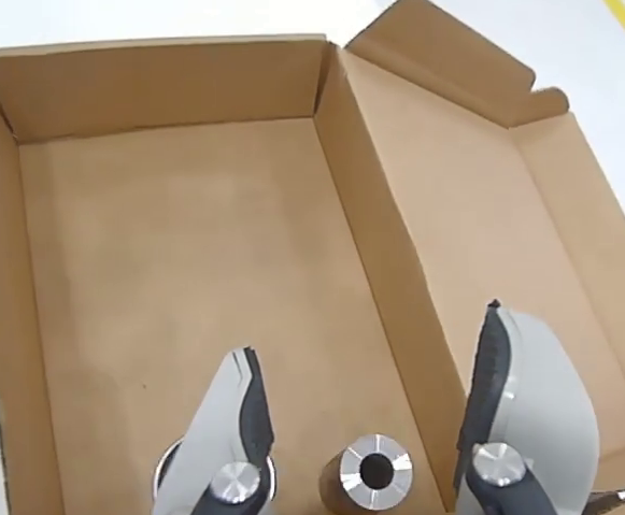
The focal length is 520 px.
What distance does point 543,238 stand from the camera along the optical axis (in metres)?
0.407

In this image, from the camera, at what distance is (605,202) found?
43.3cm

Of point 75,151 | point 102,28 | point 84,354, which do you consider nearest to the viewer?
point 84,354

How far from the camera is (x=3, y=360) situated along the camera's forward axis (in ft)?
0.804

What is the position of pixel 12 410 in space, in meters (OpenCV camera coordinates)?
(-0.135, 0.068, 0.239)

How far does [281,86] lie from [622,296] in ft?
1.019

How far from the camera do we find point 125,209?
36.1 cm

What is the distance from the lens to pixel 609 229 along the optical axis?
42.1cm

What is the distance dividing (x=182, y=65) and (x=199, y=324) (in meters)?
0.163

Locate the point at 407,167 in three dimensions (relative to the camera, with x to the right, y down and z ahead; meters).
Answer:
(0.057, -0.057, 0.334)

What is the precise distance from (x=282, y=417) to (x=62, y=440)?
117mm

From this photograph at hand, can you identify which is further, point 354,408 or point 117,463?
point 354,408

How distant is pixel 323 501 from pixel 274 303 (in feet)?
0.418

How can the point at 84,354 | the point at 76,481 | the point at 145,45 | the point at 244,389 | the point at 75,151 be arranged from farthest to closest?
the point at 75,151 → the point at 145,45 → the point at 84,354 → the point at 76,481 → the point at 244,389

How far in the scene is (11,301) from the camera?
11.04 inches

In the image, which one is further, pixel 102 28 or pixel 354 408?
pixel 102 28

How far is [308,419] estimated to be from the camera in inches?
11.89

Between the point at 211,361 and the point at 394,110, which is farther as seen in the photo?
the point at 394,110

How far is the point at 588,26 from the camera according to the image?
165.8 centimetres

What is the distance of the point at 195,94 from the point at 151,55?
0.126ft

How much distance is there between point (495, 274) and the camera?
0.326 meters

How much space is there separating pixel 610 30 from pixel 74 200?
1866 mm

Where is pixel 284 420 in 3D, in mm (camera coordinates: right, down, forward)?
(-20, 96, 300)
